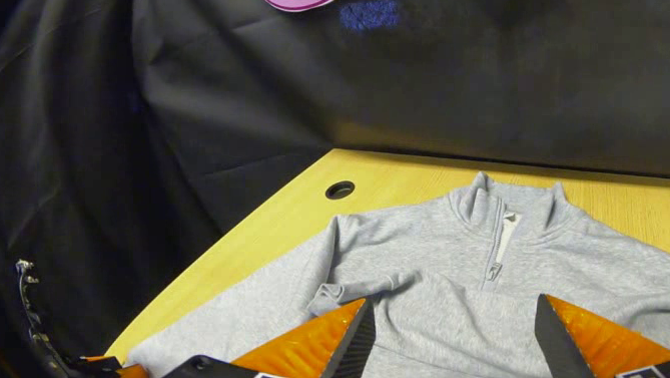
**Question:** please estimate depth for the point at (509, 235)
Give it in centimetres. Write numbers in words.
**Answer:** thirty-four centimetres

**Question:** Measured from the camera, is the point at (539, 100) farther than the point at (355, 154)? True or false?
**Answer:** false

**Question:** camera to the point at (333, 230) distance pls
Give it in centimetres. Write numbers in words.
**Answer:** forty-five centimetres

